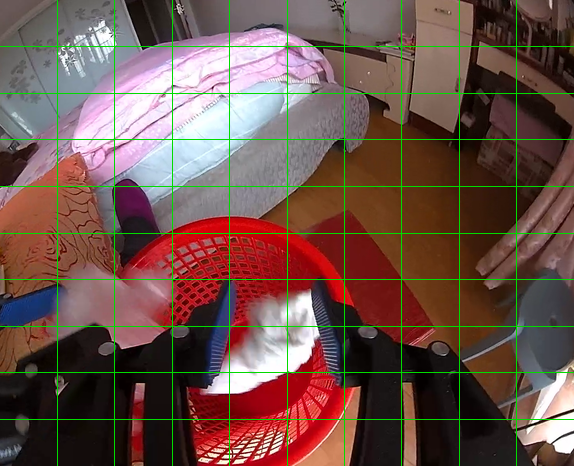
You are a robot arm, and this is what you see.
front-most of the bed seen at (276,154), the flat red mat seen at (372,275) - the flat red mat
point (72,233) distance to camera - 21.6cm
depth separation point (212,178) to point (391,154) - 33.4cm
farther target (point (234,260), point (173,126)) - point (173,126)
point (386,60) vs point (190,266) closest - point (190,266)
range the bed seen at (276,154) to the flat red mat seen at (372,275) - 54.5cm
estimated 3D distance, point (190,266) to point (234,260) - 4.3cm
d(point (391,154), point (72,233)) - 117.2cm
